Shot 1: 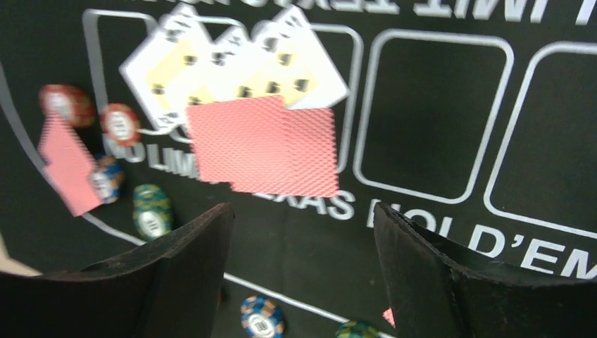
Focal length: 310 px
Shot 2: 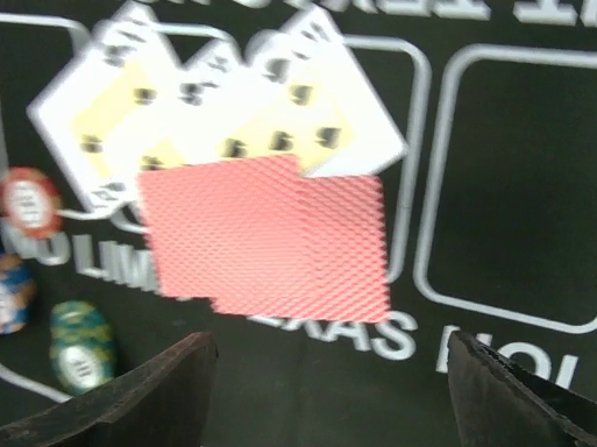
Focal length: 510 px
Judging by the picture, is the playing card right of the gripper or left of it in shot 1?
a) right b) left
b
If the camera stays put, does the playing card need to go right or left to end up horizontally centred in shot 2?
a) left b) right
b
